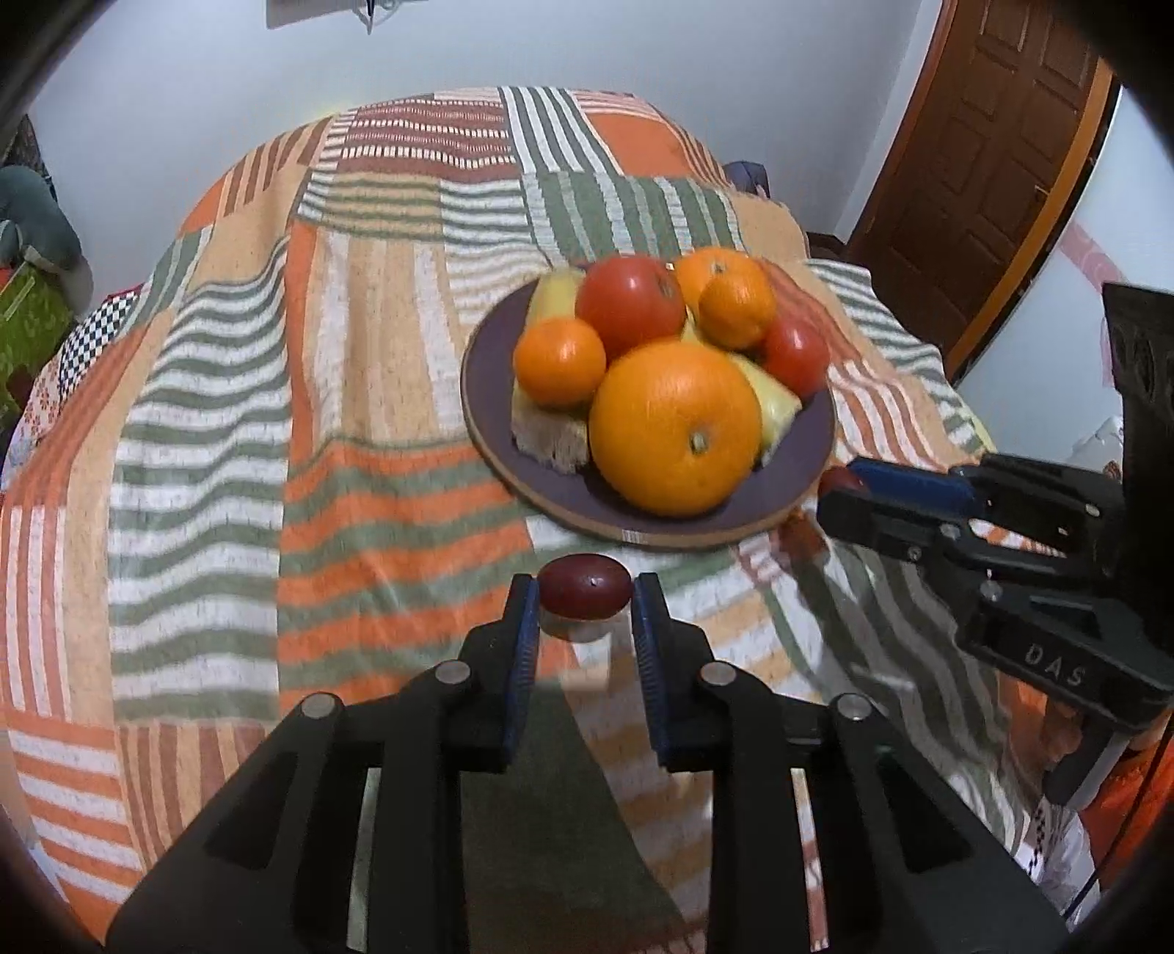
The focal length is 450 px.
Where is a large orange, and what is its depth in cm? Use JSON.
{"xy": [674, 425], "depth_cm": 14.7}
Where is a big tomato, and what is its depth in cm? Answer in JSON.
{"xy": [629, 296], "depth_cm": 16.9}
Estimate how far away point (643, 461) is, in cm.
15.1
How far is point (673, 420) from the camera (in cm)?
14.6
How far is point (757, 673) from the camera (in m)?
0.146
